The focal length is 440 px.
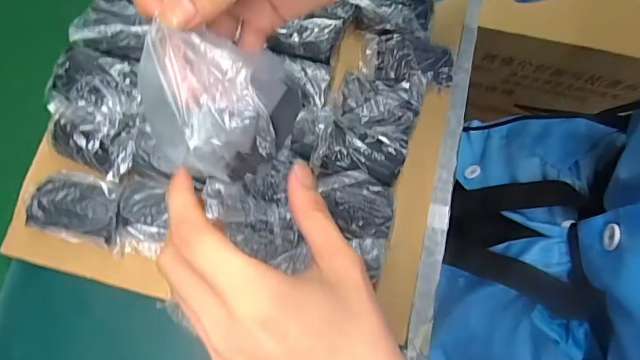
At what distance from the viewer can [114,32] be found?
38.9cm

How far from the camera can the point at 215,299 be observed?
19.7 centimetres

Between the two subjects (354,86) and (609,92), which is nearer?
(354,86)

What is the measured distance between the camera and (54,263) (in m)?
0.366

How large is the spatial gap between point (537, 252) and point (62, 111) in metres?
0.459

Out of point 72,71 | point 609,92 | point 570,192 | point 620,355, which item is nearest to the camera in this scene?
point 620,355

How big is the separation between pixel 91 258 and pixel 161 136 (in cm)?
18.0

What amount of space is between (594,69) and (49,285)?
765mm

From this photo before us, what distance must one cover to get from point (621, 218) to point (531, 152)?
19.4 centimetres

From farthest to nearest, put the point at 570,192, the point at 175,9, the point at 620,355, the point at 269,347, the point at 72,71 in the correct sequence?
1. the point at 570,192
2. the point at 72,71
3. the point at 620,355
4. the point at 175,9
5. the point at 269,347

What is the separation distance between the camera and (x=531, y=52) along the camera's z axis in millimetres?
675

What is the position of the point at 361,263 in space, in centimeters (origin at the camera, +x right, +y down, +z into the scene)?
(2.1, 4.3, 22.8)

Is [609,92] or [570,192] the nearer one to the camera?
[570,192]

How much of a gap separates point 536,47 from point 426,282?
0.468m

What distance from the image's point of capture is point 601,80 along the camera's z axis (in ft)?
2.254

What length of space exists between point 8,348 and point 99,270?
9.3 centimetres

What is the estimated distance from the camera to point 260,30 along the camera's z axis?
26.8 centimetres

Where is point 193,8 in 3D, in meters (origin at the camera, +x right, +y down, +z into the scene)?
(-0.062, -0.085, 0.219)

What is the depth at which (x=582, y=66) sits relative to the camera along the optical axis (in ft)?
2.205

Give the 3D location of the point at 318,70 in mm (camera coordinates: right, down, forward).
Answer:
(-1, -98, 391)

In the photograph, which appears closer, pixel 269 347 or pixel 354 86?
pixel 269 347

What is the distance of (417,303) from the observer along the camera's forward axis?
1.243ft

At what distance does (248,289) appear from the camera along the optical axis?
0.195 m
